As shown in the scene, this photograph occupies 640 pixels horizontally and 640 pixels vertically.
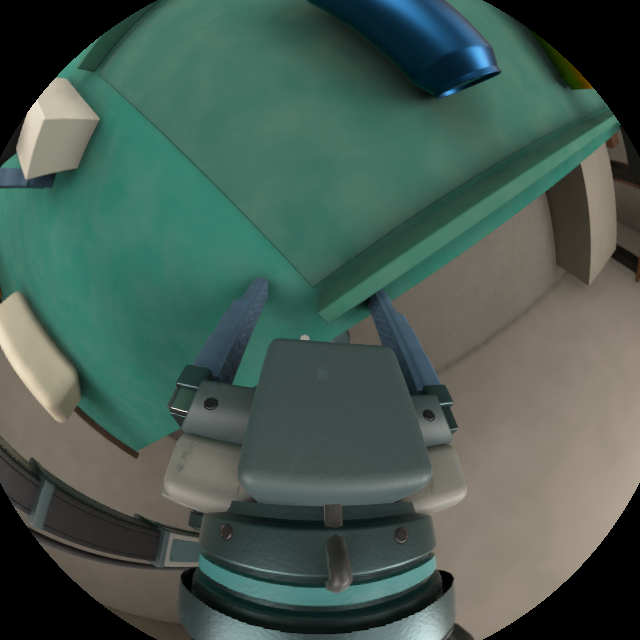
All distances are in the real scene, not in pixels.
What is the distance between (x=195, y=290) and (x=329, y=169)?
0.143m

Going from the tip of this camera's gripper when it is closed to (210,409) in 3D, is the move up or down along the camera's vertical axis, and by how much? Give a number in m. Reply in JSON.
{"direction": "down", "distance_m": 0.048}

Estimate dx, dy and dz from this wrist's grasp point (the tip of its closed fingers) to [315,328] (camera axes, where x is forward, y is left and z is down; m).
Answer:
(0.019, 0.004, 0.029)

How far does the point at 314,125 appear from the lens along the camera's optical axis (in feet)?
0.322

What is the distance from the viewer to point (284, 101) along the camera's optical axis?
0.285ft

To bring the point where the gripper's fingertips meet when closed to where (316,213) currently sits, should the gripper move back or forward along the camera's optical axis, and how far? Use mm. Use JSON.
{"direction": "back", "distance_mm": 35}

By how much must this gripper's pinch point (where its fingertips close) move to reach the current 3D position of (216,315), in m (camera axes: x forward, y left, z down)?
(0.012, 0.093, 0.018)

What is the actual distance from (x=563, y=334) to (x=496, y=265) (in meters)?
0.663

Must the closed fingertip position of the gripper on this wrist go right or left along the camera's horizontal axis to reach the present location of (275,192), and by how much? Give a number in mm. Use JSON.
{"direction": "left", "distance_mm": 29}

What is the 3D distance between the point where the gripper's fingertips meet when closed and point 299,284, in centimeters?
1.7

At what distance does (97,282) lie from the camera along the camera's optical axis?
0.505 ft

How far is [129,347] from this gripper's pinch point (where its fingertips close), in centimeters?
26.1

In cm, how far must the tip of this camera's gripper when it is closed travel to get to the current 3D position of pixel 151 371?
25.7

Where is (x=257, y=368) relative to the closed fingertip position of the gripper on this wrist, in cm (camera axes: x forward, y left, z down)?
(4.8, 6.5, 7.2)

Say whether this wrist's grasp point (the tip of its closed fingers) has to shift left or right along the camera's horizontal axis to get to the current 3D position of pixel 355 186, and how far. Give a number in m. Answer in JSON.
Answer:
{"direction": "right", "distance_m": 0.024}

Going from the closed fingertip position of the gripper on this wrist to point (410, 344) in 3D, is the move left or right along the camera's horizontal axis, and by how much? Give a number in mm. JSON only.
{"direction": "right", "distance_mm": 48}

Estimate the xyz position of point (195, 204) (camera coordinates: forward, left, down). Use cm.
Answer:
(12.6, 9.2, -8.6)

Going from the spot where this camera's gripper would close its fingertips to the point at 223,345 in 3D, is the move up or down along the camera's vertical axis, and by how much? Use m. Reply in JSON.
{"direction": "down", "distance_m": 0.033}

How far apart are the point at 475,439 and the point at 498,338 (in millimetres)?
675

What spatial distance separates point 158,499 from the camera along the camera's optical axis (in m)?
1.388
